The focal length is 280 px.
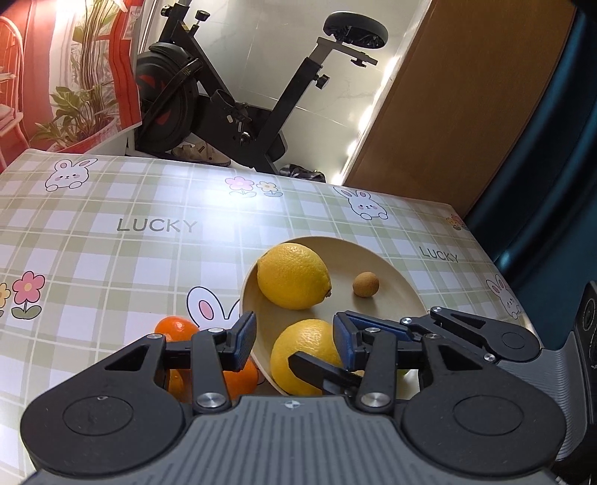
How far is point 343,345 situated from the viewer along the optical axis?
119 millimetres

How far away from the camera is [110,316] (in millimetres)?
191

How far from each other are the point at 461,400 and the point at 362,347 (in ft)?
0.171

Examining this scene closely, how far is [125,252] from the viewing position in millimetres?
238

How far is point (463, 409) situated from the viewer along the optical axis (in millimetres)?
49

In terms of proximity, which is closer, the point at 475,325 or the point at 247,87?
the point at 475,325

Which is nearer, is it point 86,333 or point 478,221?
point 86,333

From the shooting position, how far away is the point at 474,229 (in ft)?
1.882

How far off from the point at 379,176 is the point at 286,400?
62.3cm

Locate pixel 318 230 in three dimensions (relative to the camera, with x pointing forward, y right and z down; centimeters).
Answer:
(35.2, 3.1, -2.8)

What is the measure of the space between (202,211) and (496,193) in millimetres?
613

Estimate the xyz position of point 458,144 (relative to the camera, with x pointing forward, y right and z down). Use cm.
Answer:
(49.8, 35.6, -23.4)

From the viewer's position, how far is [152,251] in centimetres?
25.0

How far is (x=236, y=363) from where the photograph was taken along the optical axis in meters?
0.099

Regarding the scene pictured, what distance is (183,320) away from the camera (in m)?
0.186

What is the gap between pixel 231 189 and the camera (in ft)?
1.173

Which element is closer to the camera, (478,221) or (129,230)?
(129,230)

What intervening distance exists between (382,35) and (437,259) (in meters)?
0.649

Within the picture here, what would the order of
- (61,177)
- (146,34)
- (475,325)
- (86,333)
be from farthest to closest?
(146,34), (61,177), (86,333), (475,325)

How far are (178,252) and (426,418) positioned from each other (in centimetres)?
25.7

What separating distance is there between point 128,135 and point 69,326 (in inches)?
41.63

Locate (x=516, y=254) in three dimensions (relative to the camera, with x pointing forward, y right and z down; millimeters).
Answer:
(475, 497, 5)

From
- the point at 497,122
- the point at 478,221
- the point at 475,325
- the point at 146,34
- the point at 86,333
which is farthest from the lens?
the point at 146,34
